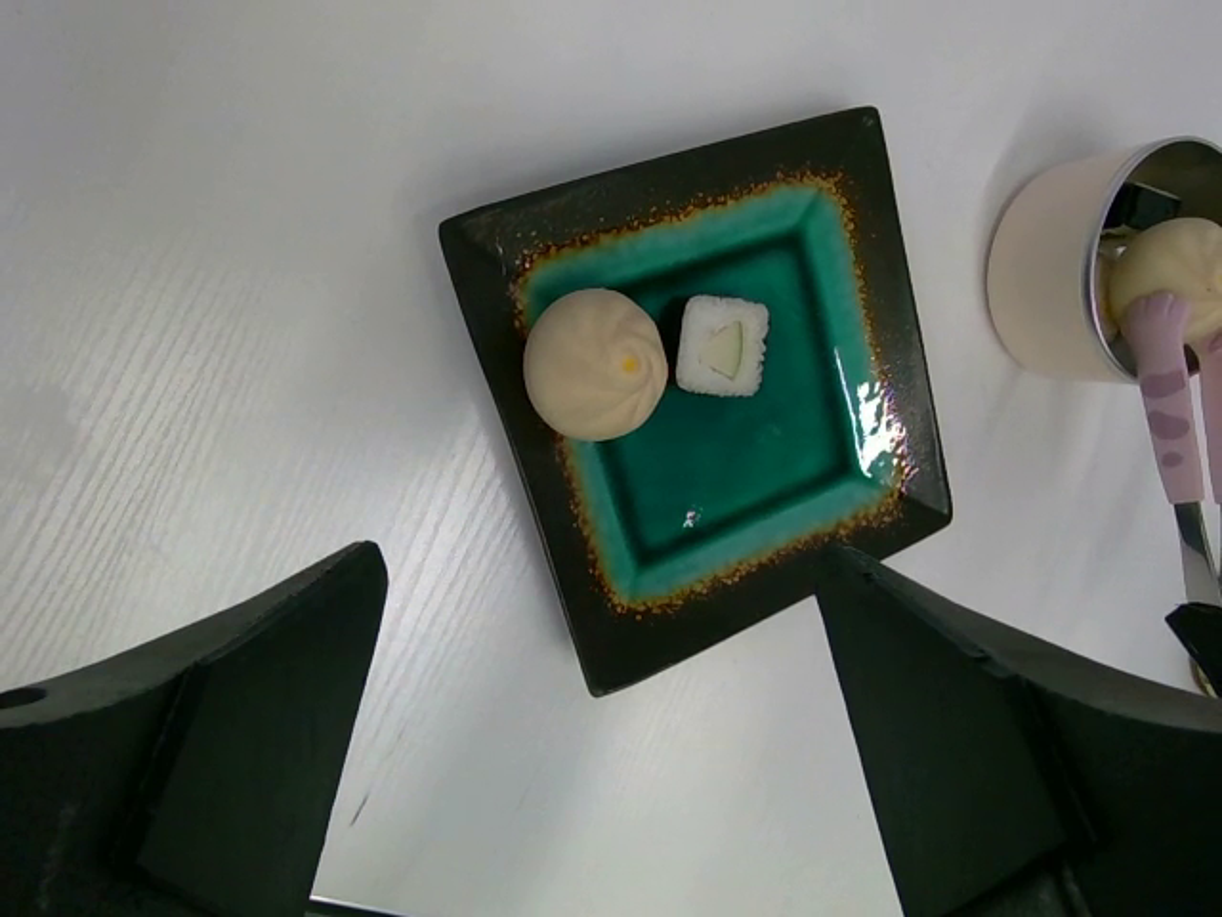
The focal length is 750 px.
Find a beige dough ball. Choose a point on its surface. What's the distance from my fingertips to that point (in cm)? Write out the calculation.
Where the fingertips would meet: pixel (604, 562), depth ~ 14.9 cm
Beige dough ball: pixel (596, 358), depth ~ 27.3 cm
Ahead = object depth - fingertip depth = 27.3 - 14.9 = 12.4 cm
Right of the fingertips ~ -0.4 cm
Down from the fingertips ~ -5.9 cm
Total distance = sqrt(ahead**2 + right**2 + down**2) = sqrt(12.4**2 + (-0.4)**2 + (-5.9)**2) = 13.7 cm
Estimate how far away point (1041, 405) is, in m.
0.421
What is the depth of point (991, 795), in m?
0.084
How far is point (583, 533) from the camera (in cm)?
31.3
